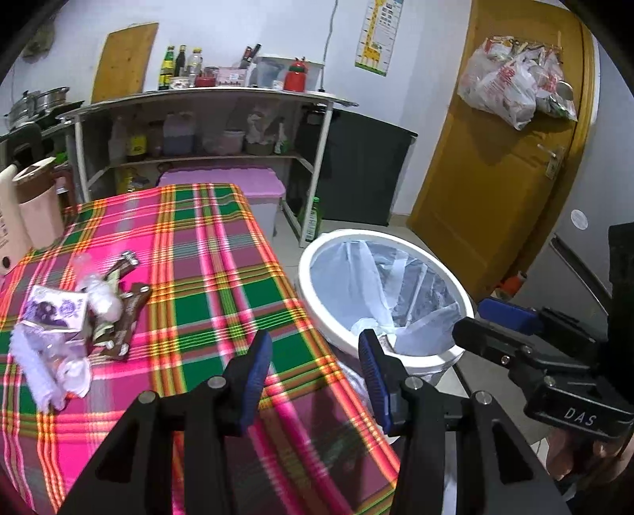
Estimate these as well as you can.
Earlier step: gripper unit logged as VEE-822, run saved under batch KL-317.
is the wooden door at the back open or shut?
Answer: ajar
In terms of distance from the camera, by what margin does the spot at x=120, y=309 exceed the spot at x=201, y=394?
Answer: approximately 8.9 cm
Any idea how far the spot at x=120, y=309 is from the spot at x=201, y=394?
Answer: approximately 15.5 cm
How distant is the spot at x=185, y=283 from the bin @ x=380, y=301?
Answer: approximately 32.2 cm
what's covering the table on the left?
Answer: a colourful plaid tablecloth
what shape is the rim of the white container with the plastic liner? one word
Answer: round
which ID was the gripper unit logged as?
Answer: VEE-822
